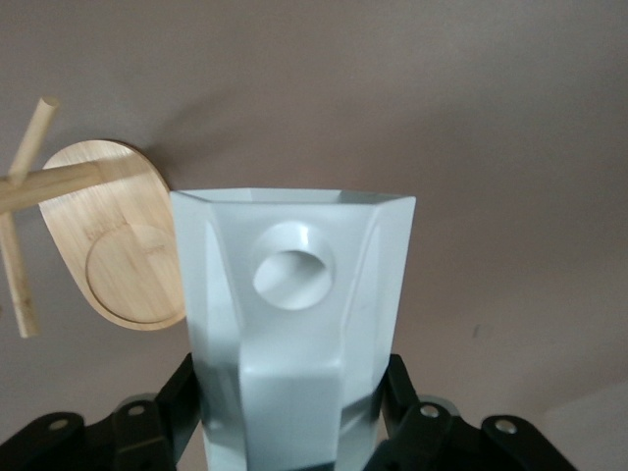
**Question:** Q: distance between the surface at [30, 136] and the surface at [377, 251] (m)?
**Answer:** About 0.243 meters, straight-line.

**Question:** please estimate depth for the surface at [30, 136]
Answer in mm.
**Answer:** Depth: 238 millimeters.

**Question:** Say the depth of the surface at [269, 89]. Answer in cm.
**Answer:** 39.6 centimeters or so.

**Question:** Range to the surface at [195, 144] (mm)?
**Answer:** The surface at [195, 144] sits about 403 millimeters away.

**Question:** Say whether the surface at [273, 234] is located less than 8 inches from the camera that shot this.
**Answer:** yes

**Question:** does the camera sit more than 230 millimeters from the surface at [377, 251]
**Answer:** no

